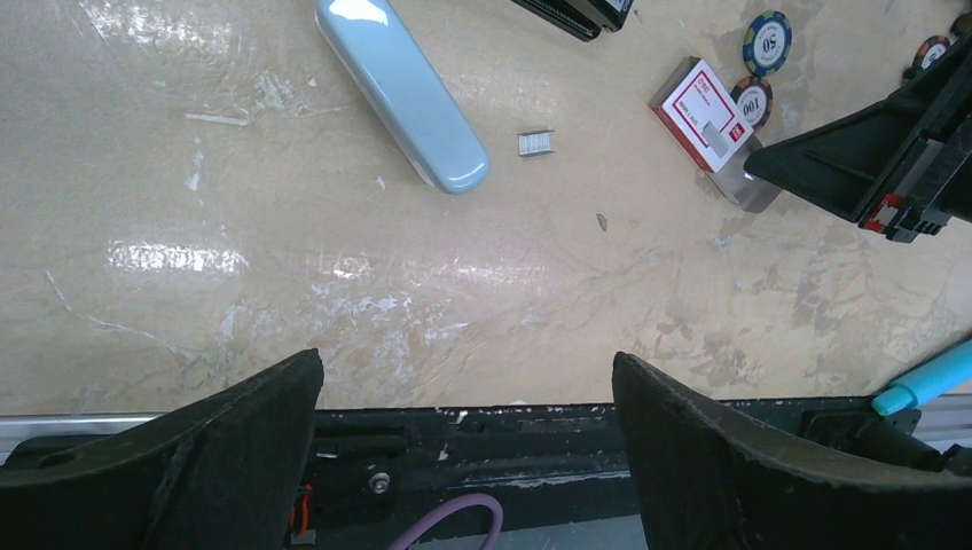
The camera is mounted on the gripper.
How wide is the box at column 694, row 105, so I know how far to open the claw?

42 mm

